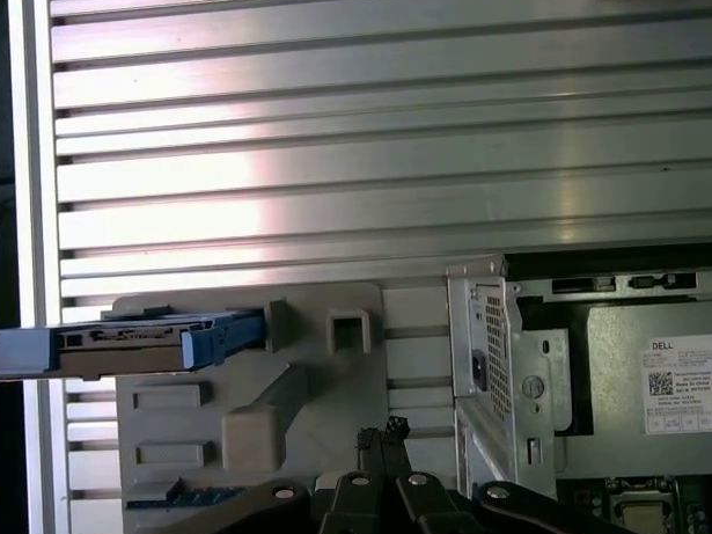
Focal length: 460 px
**Question:** Estimate, in the real 3D scene, the distance from the rack at pixel (329,380) to the spot at (694,100). Answer in a sentence.
**Answer:** I get 36.2 centimeters.

**Question:** How far into the scene is the rack at pixel (329,380), counting from the camera? Tell me briefly.
**Answer:** Maybe 36.0 centimeters.

**Question:** What's the camera's distance to the spot at (281,372)? Tell me briefly.
**Answer:** Approximately 35.9 centimeters.

